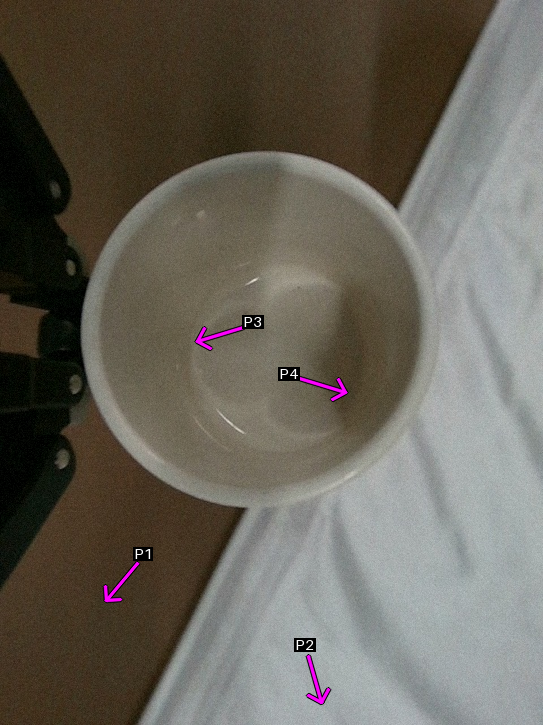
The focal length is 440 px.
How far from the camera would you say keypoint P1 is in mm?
Roughly 323 millimetres
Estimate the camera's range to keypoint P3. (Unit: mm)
Roughly 198 millimetres
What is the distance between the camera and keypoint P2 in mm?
Roughly 279 millimetres
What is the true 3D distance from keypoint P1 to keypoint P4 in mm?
Roughly 261 millimetres
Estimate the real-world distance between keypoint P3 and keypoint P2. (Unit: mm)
Roughly 251 millimetres
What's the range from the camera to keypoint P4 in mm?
Roughly 189 millimetres
